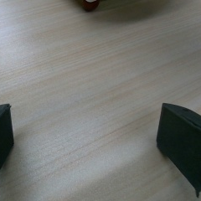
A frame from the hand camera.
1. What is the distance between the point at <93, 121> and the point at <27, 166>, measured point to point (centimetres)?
About 5.0 centimetres
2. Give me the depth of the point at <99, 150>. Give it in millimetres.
About 114 millimetres
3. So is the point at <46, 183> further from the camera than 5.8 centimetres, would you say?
Yes
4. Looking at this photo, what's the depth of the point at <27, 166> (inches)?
About 4.1 inches
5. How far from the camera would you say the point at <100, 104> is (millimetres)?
About 133 millimetres
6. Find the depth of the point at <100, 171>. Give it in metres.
About 0.111 metres
